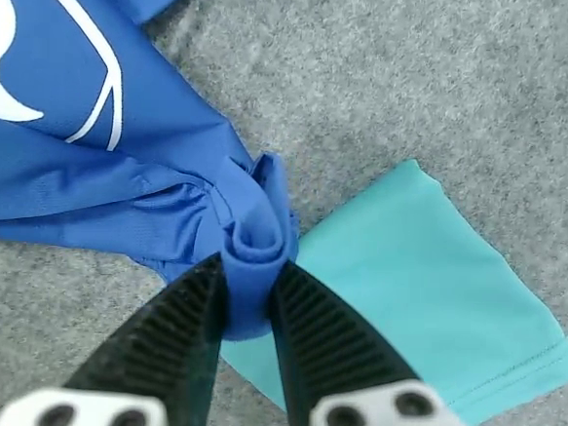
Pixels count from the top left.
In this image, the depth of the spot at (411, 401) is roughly 8 centimetres.
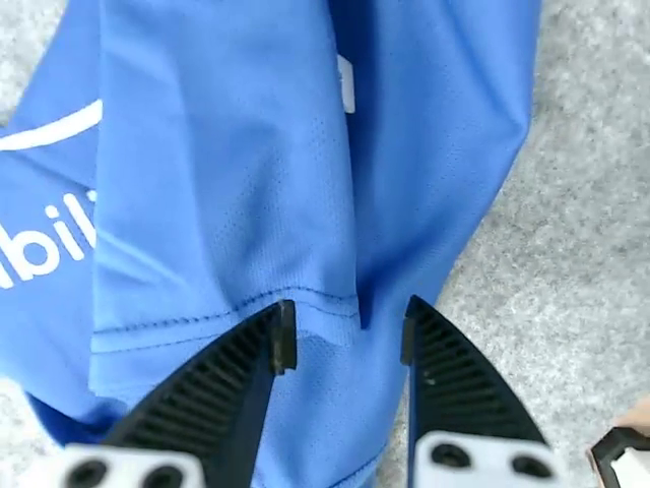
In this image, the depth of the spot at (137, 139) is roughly 14 centimetres.
